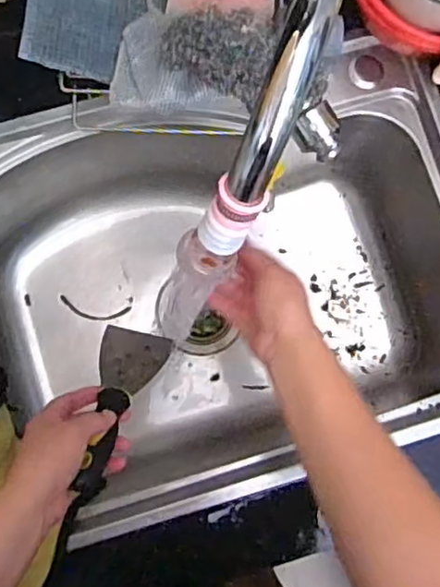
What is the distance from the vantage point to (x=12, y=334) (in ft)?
2.52

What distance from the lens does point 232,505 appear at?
611mm

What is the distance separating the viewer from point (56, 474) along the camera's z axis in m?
0.46

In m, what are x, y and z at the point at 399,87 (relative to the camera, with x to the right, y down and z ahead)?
(0.187, -0.216, 0.676)

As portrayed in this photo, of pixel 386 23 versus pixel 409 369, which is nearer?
pixel 386 23

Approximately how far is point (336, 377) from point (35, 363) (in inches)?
17.66

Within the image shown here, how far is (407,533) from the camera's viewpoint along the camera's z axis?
39.9 cm

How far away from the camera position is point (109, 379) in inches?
23.61

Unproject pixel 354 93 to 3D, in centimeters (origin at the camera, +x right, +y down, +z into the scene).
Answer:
(14.5, -21.7, 70.0)

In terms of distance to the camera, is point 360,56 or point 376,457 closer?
point 376,457

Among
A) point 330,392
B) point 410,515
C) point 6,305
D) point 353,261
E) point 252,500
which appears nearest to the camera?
point 410,515

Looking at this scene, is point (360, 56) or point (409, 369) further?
point (409, 369)

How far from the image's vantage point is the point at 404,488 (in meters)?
0.42

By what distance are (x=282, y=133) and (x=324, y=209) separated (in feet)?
1.71

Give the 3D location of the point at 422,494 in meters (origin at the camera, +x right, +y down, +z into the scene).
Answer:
(0.131, 0.130, 0.415)

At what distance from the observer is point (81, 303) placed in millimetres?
822

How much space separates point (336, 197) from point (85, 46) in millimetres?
429

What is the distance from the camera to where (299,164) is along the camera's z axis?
833 millimetres

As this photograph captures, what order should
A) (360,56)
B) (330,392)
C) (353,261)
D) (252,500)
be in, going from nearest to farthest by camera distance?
(330,392) < (252,500) < (360,56) < (353,261)

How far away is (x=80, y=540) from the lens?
23.31 inches

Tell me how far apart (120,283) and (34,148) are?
0.23 m

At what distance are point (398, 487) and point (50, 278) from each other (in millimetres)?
547

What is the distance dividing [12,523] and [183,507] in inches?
8.53
